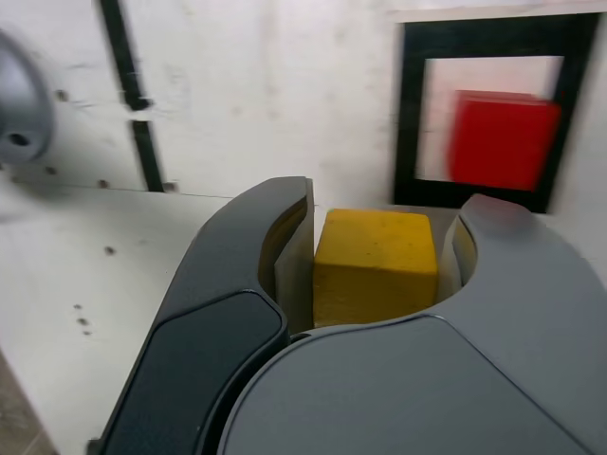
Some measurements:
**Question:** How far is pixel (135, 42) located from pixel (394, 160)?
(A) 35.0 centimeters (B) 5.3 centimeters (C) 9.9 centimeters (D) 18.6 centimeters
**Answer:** (D)

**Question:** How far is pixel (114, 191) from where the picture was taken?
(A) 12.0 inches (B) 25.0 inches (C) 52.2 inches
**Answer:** (A)

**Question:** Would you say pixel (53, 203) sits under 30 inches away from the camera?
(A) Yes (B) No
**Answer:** (A)

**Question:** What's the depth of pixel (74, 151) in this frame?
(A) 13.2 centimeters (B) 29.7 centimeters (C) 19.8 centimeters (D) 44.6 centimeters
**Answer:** (B)

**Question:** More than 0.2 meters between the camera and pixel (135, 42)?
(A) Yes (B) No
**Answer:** (A)

